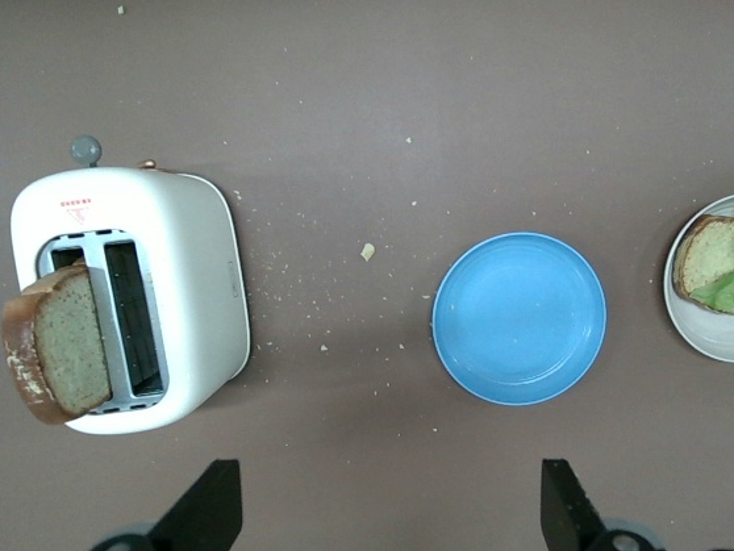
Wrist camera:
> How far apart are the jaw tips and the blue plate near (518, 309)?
44.7 centimeters
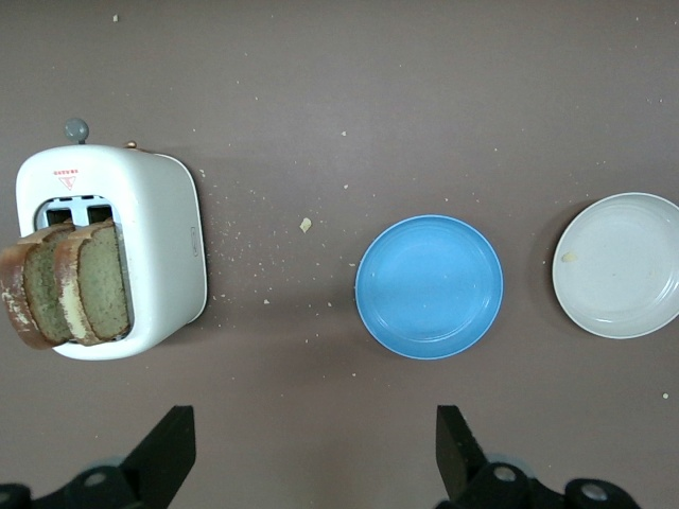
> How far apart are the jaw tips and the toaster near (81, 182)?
37.0 centimeters
